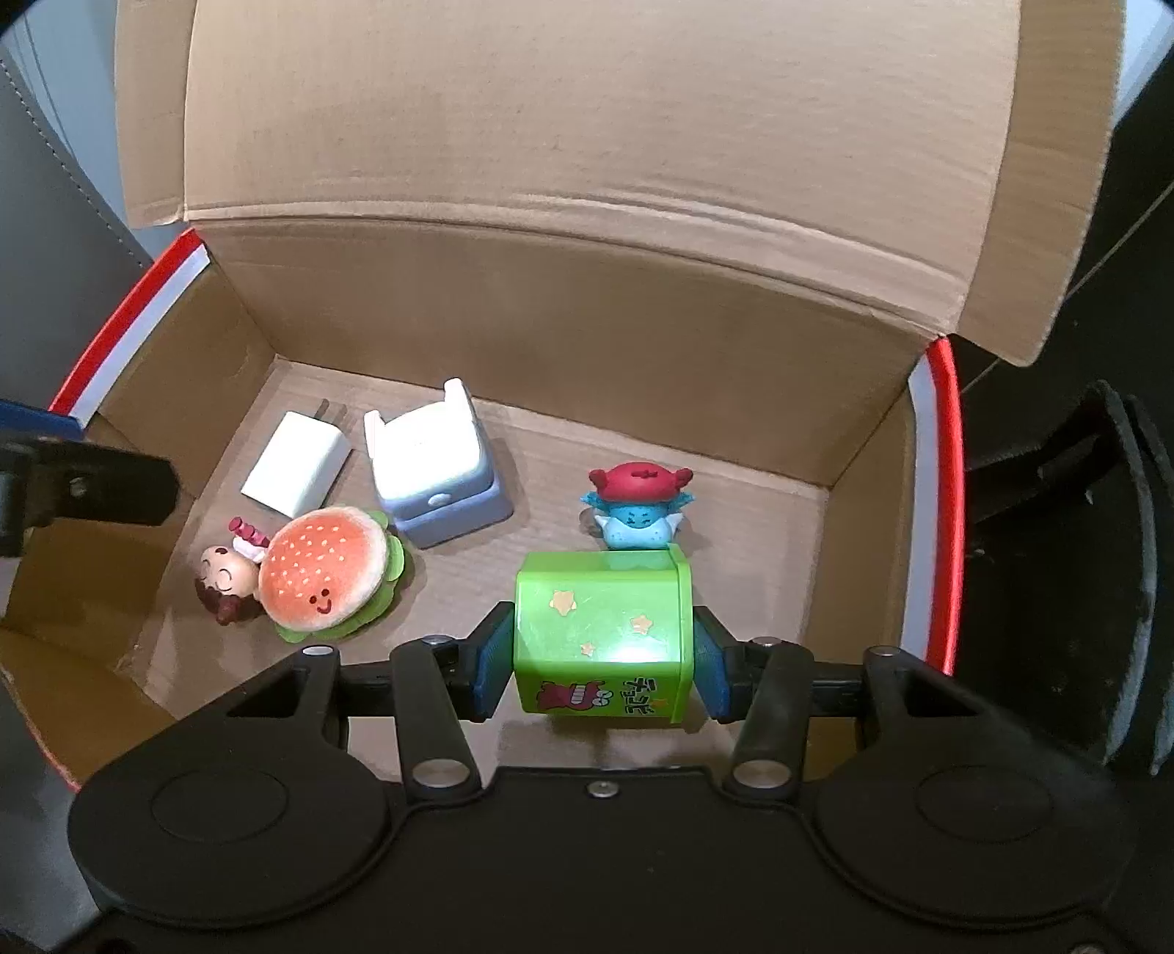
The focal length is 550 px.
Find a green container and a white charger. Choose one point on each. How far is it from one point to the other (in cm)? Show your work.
Green container: at (605, 624), depth ≈ 13.5 cm
White charger: at (291, 478), depth ≈ 22.3 cm
Gap across the image ≈ 14.7 cm
Depth gap = 22.3 - 13.5 = 8.8 cm
Distance = √(gap across the image² + depth gap²) = √(14.7² + 8.8²) = 17.1 cm
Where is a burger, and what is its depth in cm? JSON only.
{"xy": [332, 568], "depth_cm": 19.2}
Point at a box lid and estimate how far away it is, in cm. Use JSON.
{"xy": [907, 160], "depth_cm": 11.2}
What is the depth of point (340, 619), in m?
0.19
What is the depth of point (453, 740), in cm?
6.5
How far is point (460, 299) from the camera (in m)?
0.20
